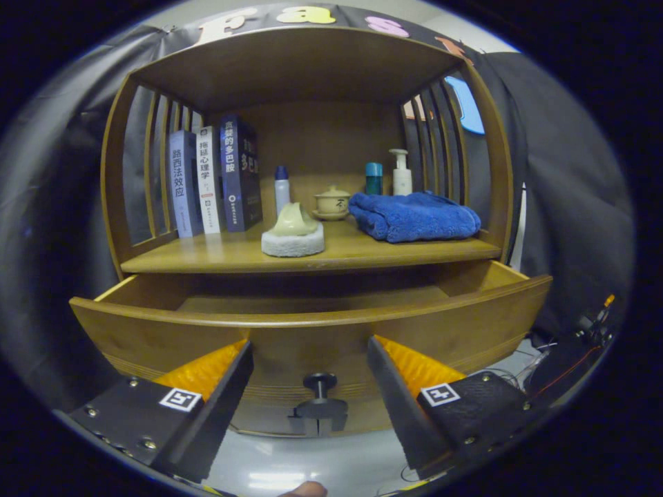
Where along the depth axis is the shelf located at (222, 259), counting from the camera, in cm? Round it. 24 cm, roughly.
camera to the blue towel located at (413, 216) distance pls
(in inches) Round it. Roughly 11 in from the viewpoint.
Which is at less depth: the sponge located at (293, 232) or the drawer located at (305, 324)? The nearer one is the drawer.
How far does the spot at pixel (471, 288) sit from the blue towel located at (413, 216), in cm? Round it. 16 cm or so.
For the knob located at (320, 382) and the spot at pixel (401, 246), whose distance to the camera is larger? The spot at pixel (401, 246) lies farther out.
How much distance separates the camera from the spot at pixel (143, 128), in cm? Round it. I'd say 42 cm.
